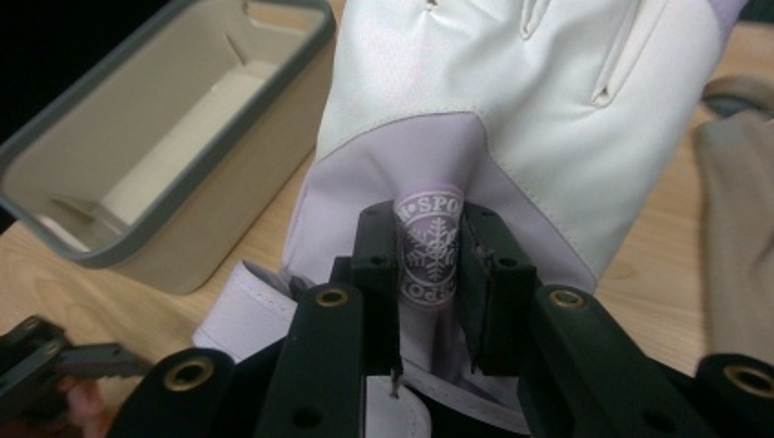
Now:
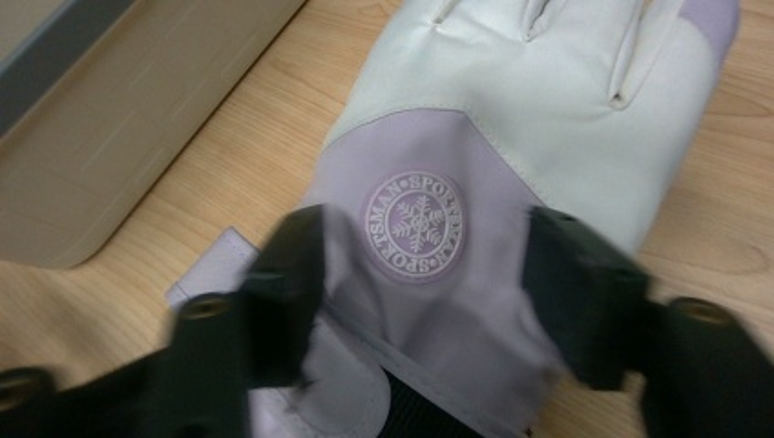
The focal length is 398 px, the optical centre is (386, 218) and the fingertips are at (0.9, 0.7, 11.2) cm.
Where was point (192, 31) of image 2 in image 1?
[279, 136]
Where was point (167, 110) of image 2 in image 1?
[258, 185]
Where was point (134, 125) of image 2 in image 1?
[239, 196]
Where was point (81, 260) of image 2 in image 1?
[193, 289]
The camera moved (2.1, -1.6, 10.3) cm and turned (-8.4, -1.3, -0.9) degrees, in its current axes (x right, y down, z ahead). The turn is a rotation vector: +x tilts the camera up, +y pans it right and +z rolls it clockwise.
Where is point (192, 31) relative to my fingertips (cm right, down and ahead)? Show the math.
Match in image 1: (279, 136)
Lens distortion: small
With the camera's turn undone = (279, 136) rotated by (8.4, 1.3, 0.9) degrees = (286, 72)
Parallax in x = 286 - 192 = 94 px
Pixels from centre = 286 - 386 = -100 px
Depth = (focal length × move right - pixels from centre × move ahead) / parallax = (398 × 2.1 - (-100) × 10.3) / 94 = (835.8 - (-1030)) / 94 = 1865.8 / 94 = 19.8 cm
Right of the camera = (x - centre x) × depth / focal length = (192 - 386) × 19.8 / 398 = -9.7 cm
Down from the camera = (y - centre y) × depth / focal length = (31 - 218) × 19.8 / 398 = -9.3 cm
From the fingertips = (right, down, depth) - fingertips = (-9.7, -9.3, 19.8) - (0.9, 0.7, 11.2) = (-10.6, -10.0, 8.6) cm
Would the fingertips close on that exact spot? no
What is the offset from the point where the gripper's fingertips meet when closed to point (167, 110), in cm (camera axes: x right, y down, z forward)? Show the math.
Match in image 1: (258, 185)
Lens distortion: small
With the camera's turn undone = (258, 185) rotated by (8.4, 1.3, 0.9) degrees = (266, 124)
Parallax in x = 266 - 167 = 99 px
Pixels from centre = 266 - 386 = -120 px
Depth = (focal length × move right - pixels from centre × move ahead) / parallax = (398 × 2.1 - (-120) × 10.3) / 99 = (835.8 - (-1236)) / 99 = 2071.8 / 99 = 20.9 cm
Right of the camera ≈ -11.6 cm
Down from the camera ≈ -5.8 cm
From the fingertips = (right, down, depth) - fingertips = (-11.6, -5.8, 20.9) - (0.9, 0.7, 11.2) = (-12.5, -6.5, 9.7) cm
Would the fingertips close on that exact spot? no
